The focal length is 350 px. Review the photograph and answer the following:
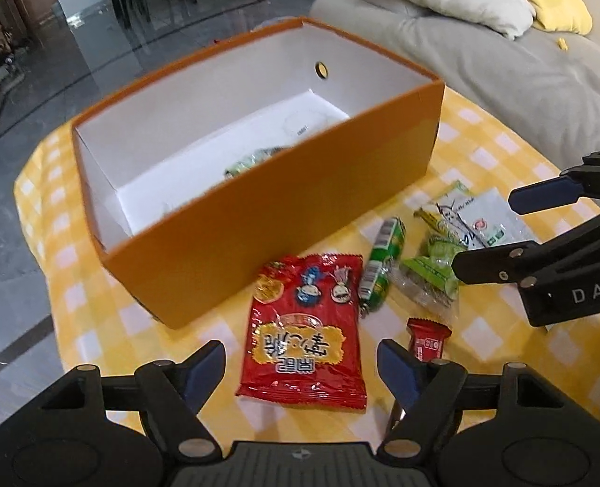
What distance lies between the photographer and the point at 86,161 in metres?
0.281

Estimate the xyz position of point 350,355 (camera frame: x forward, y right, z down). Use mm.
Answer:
(231, 35, 77)

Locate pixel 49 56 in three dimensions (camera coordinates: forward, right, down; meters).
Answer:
(2.287, -2.326, -1.797)

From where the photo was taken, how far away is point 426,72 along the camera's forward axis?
0.875 ft

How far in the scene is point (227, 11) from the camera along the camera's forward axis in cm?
192.9

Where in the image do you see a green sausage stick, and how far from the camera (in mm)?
[382,262], 271 mm

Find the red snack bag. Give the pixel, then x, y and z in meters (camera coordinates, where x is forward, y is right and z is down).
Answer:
(305, 332), at (0.241, 0.004, 0.062)

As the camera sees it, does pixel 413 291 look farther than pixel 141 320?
No

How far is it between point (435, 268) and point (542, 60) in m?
0.602

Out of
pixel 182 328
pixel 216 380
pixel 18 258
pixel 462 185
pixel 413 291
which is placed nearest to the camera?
pixel 216 380

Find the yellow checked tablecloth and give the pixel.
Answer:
[487,138]

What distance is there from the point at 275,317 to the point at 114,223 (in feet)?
0.534

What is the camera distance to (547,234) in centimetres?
29.2

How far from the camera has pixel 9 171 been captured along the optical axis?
122.2 centimetres

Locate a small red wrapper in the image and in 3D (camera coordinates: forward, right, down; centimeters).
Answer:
[429, 340], at (23.7, 9.5, 7.0)

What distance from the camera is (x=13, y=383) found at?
647 mm

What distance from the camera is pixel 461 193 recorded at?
313mm

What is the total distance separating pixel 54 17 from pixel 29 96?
10.644ft

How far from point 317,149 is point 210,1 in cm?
273.5

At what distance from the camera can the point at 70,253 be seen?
33.4 centimetres

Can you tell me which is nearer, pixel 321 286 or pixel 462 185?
pixel 321 286

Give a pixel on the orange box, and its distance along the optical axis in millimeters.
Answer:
[281,241], 274 millimeters

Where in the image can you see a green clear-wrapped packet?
[433,269]
